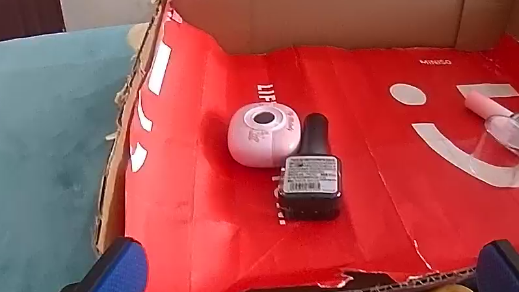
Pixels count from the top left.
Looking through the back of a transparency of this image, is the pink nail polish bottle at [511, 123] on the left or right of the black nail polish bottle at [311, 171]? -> left
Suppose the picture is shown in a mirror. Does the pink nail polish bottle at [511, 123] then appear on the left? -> yes
